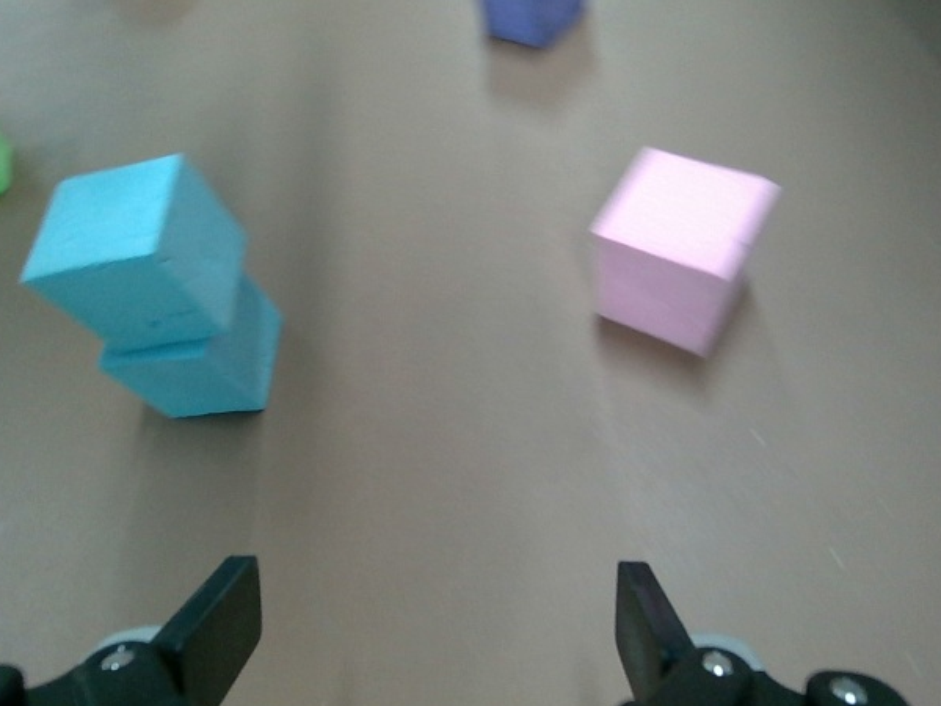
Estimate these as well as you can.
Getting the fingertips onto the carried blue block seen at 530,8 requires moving five centimetres right, twenty-seven centimetres up and thirty centimetres forward.
